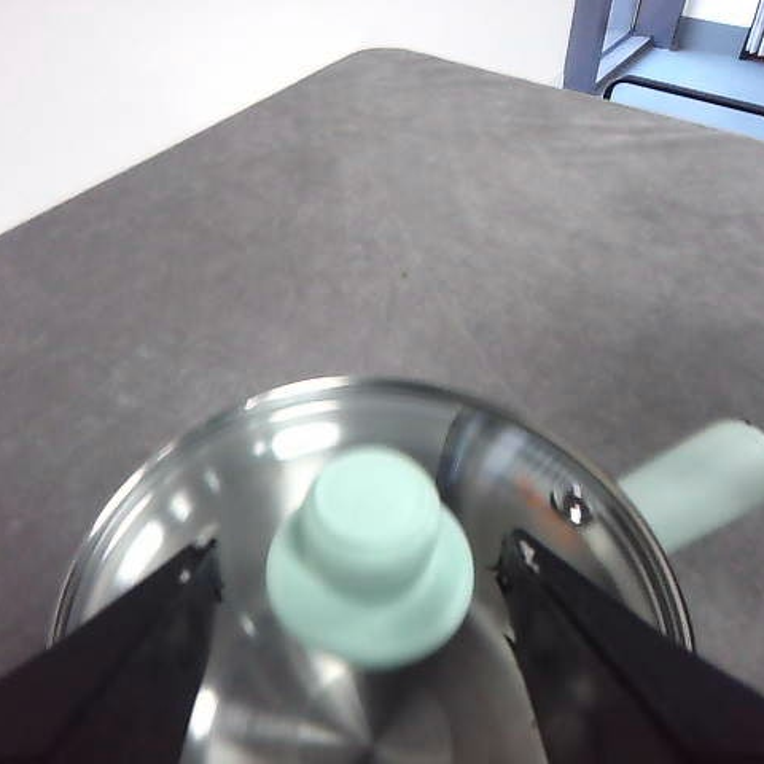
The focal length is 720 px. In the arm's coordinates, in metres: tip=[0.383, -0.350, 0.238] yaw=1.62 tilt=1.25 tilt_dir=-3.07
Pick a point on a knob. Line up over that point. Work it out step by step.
Knob: at (370, 553)
Spot straight below the gripper: (373, 656)
Offset right in the image: about 0.001 m
Offset up in the image: about 0.011 m
Image right, in the arm's axes = (cos(yaw), sin(yaw)) = (cos(1.62), sin(1.62)) = (-0.049, 0.999)
Image up, in the arm's axes = (-sin(yaw), cos(yaw)) = (-0.999, -0.049)
Move = offset right * image right + offset up * image up = 0.001 * (-0.049, 0.999) + 0.011 * (-0.999, -0.049) = (-0.011, 0.000) m
Goal = tip + move = (0.383, -0.350) + (-0.011, 0.000) = (0.372, -0.350) m
Distance to move = sqrt((-0.011)^2 + 0.000^2) = 0.011 m
Already lined up (within 0.02 m)? 0.011 < 0.02, so yes
